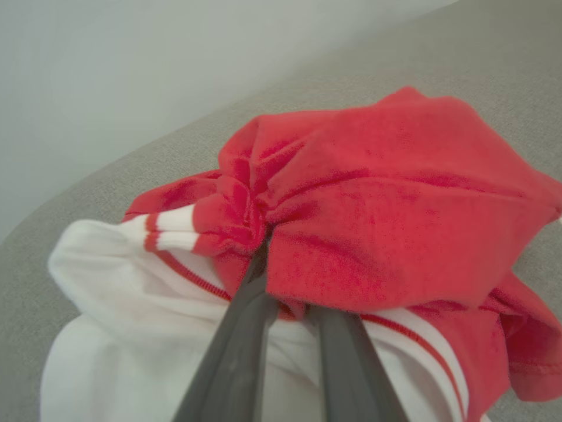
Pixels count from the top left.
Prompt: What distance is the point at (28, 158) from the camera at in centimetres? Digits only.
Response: 38

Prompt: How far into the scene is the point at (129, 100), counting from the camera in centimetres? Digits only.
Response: 43

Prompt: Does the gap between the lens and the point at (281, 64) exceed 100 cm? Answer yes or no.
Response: no

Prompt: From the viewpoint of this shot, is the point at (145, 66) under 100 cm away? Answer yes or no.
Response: yes

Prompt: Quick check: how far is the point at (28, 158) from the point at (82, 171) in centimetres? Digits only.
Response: 6

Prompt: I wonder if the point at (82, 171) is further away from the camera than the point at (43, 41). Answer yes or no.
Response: yes

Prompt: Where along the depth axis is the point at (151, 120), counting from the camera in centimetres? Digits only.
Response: 46

